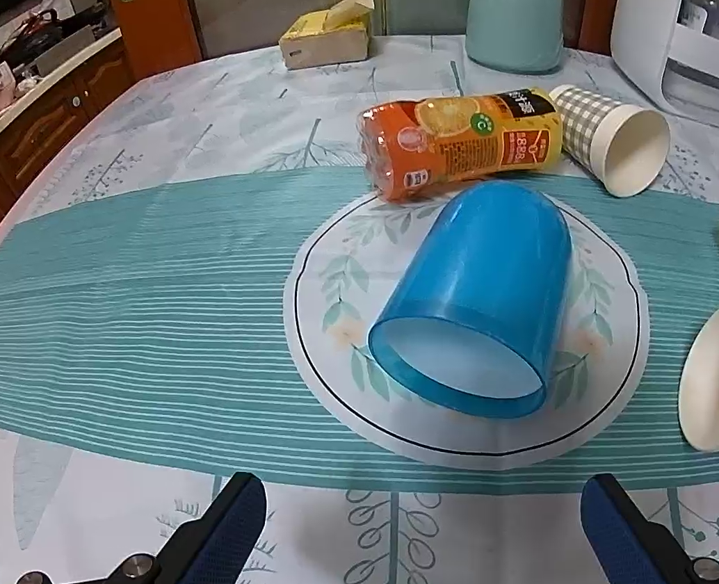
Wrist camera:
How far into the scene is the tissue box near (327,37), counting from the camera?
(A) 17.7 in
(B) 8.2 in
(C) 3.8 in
(A) 17.7 in
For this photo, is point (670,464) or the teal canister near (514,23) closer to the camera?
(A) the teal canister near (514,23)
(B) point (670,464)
(B) point (670,464)
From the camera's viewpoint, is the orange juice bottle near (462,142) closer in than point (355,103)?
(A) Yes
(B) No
(A) Yes
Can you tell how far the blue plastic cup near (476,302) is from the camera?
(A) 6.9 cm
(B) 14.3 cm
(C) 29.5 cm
(B) 14.3 cm
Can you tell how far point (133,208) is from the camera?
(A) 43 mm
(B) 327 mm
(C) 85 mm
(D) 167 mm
(B) 327 mm
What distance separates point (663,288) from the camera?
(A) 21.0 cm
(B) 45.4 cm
(A) 21.0 cm
